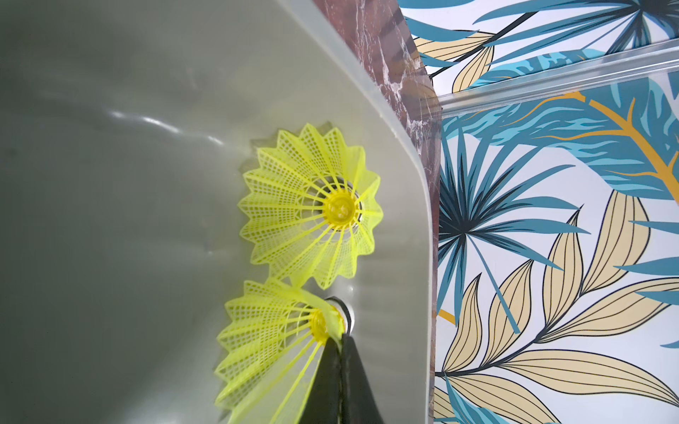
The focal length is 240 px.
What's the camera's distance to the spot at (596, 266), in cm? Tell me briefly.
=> Relative to the camera, the spot at (596, 266) sits at a depth of 40.5 cm.
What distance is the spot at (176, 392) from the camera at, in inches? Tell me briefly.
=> The camera sees the spot at (176, 392) at a depth of 3.4 in.
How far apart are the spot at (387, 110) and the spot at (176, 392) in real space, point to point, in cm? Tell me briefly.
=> distance from the spot at (387, 110) to the spot at (176, 392) is roughly 12.9 cm
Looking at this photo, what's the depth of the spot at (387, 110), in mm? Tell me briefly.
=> The spot at (387, 110) appears at a camera distance of 97 mm.
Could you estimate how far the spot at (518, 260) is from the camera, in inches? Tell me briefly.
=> In this image, the depth of the spot at (518, 260) is roughly 18.3 in.
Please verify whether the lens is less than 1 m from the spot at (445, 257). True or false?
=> True
